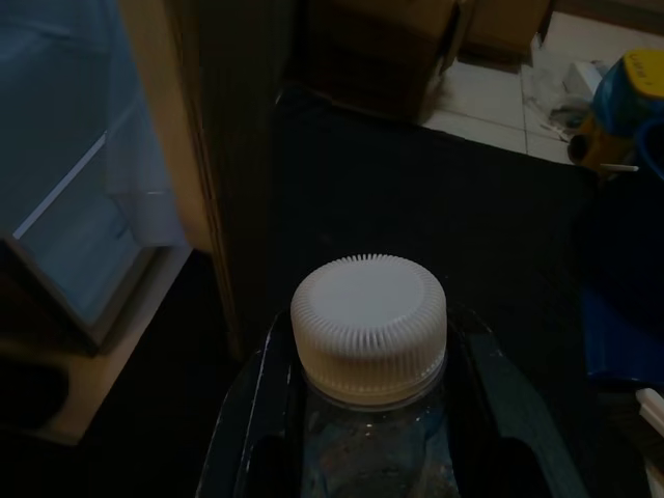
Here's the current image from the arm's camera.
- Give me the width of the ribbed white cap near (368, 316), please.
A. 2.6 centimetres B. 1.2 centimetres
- A.
